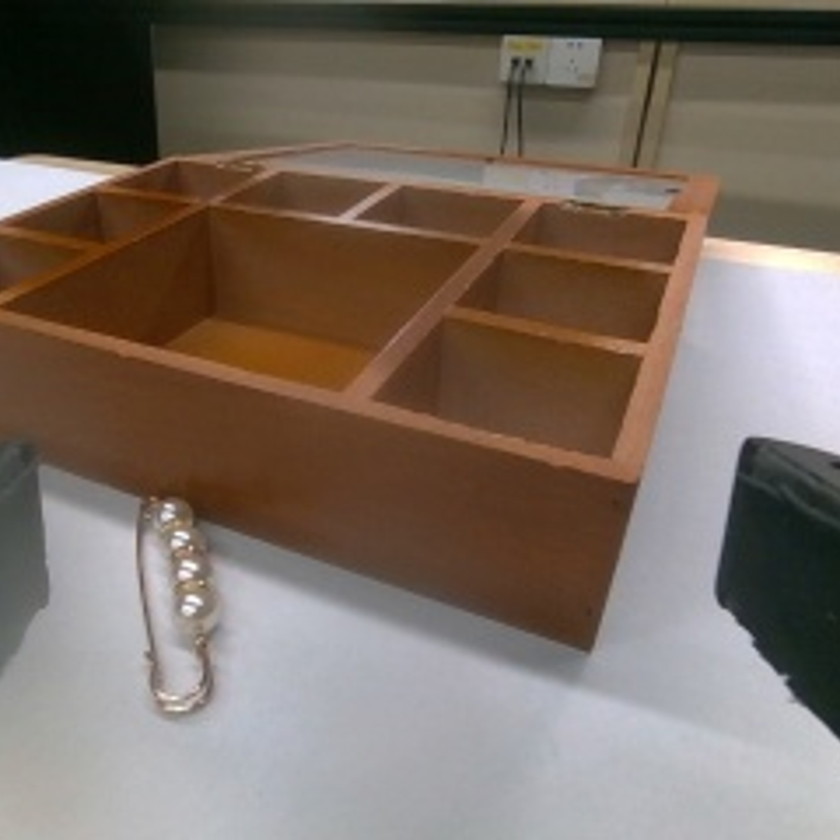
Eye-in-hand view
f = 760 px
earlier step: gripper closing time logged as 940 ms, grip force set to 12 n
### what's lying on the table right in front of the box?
a safety pin with pearls

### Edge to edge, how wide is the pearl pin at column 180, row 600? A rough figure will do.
That'd be about 2 cm.

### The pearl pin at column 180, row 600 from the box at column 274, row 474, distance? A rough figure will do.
Roughly 4 cm in a straight line.

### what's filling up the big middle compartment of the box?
nothing, that compartment is empty

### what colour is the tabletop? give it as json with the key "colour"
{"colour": "white"}

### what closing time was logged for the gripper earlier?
the gripper closing time was logged as 940 ms.

